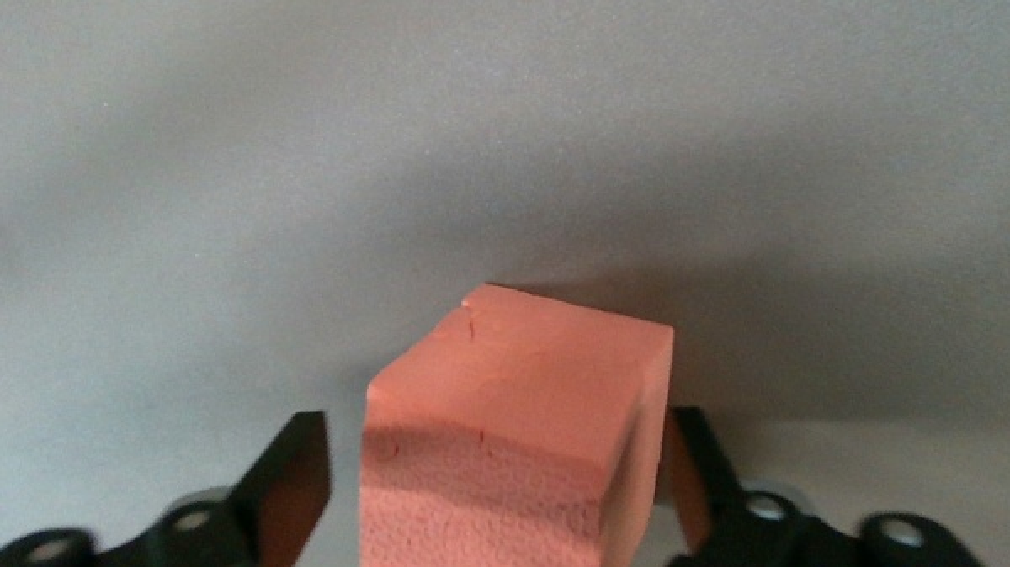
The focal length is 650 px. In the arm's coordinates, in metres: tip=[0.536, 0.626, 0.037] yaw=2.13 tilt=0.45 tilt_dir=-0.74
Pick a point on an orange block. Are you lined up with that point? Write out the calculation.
Orange block: pixel (514, 426)
Where the gripper would land: (500, 426)
Offset right in the picture ≈ 0.021 m
Offset up in the picture ≈ 0.024 m
Picture right, in the arm's axes = (cos(yaw), sin(yaw)) = (cos(2.13), sin(2.13)) = (-0.531, 0.848)
Picture up, in the arm's axes = (-sin(yaw), cos(yaw)) = (-0.848, -0.531)
Move = offset right * picture right + offset up * picture up = 0.021 * (-0.531, 0.848) + 0.024 * (-0.848, -0.531) = (-0.032, 0.005) m
New position = tip + move = (0.536, 0.626) + (-0.032, 0.005) = (0.504, 0.631) m
Length of the move = sqrt((-0.032)^2 + 0.005^2) = 0.032 m
Lined up (within 0.02 m)? 0.032 >= 0.02, so no
